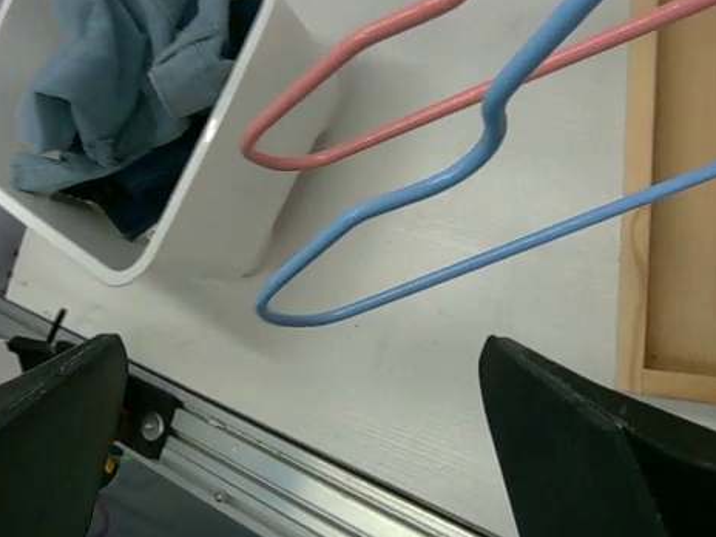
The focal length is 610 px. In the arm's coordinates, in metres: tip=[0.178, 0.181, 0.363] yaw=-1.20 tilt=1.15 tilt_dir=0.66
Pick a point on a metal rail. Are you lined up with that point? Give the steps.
Metal rail: pixel (321, 497)
Spot straight below the gripper: (557, 370)
Gap right in the picture ≈ -0.202 m
Gap up in the picture ≈ -0.107 m
Picture right, in the arm's axes = (cos(yaw), sin(yaw)) = (cos(-1.20), sin(-1.20)) = (0.362, -0.932)
Picture up, in the arm's axes = (-sin(yaw), cos(yaw)) = (0.932, 0.362)
Move = gap right × picture right + gap up × picture up = -0.202 × (0.362, -0.932) + (-0.107) × (0.932, 0.362) = (-0.173, 0.150) m
New position = tip + move = (0.178, 0.181) + (-0.173, 0.150) = (0.005, 0.331) m
Length of the move = √((-0.173)² + 0.150²) = 0.229 m
Lined up (within 0.02 m)? 0.229 ≥ 0.02, so no
